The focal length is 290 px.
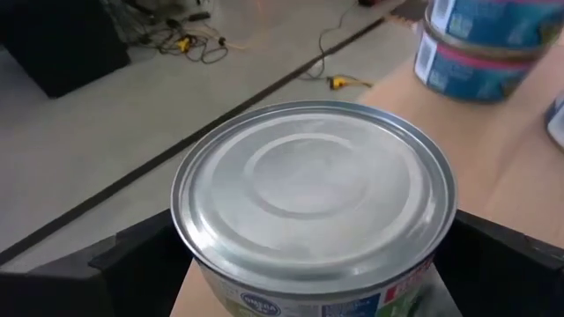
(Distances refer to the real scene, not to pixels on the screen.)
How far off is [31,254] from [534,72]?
1.675m

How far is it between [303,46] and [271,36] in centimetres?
29.7

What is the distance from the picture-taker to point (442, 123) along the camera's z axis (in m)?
0.201

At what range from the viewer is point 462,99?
213 mm

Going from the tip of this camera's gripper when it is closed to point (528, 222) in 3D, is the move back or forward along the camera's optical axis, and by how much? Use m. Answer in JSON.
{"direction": "forward", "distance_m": 0.040}

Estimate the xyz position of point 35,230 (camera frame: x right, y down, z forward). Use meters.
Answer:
(-1.122, 0.311, 1.273)

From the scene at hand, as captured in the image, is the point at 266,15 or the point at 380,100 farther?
the point at 266,15

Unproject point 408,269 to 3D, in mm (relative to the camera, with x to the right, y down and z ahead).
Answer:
(29, 25, 66)

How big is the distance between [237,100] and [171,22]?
1324mm

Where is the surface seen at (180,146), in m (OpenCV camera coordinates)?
(-0.562, -0.080, 1.537)

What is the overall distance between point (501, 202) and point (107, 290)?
0.613 feet

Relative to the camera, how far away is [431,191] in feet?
0.269

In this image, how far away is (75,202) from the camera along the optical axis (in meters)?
1.351

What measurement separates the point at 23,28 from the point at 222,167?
2.211 m

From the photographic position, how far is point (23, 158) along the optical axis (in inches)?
61.49

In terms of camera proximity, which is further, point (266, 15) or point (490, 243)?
point (266, 15)

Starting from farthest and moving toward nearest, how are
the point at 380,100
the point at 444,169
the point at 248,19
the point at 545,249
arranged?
the point at 248,19 > the point at 380,100 > the point at 444,169 > the point at 545,249

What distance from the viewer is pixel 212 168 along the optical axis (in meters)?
0.092

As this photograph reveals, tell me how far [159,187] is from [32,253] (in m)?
0.568

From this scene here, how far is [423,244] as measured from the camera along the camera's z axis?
0.070 m

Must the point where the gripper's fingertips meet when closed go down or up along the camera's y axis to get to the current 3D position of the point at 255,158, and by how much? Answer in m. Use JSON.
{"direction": "up", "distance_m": 0.020}

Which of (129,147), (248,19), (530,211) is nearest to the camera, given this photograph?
(530,211)

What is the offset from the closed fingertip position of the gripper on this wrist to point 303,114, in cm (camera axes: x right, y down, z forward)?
(-0.3, -3.7, 0.1)

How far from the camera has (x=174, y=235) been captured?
0.278 ft

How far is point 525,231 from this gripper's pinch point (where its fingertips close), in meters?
0.122

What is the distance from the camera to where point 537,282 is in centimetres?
6.2

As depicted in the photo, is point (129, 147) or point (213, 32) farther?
point (213, 32)
